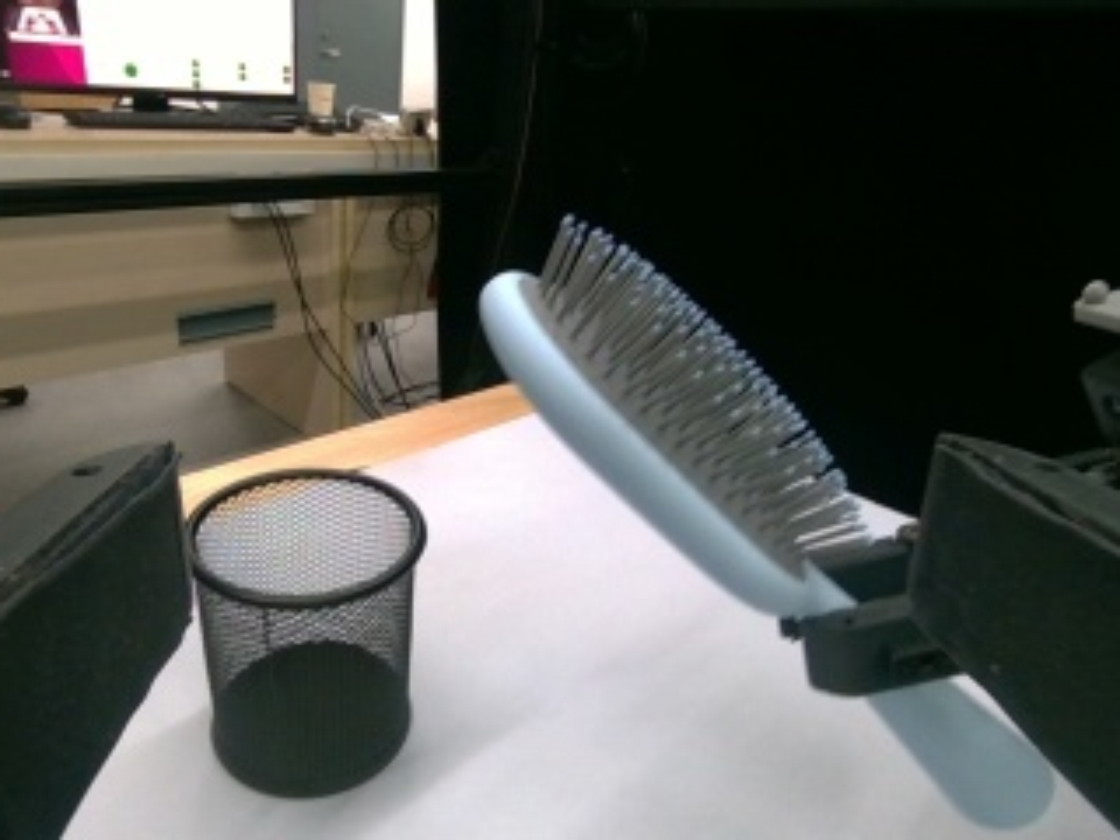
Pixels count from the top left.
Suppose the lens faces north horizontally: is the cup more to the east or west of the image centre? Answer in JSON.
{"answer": "west"}

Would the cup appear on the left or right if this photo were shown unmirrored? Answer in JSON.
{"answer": "left"}

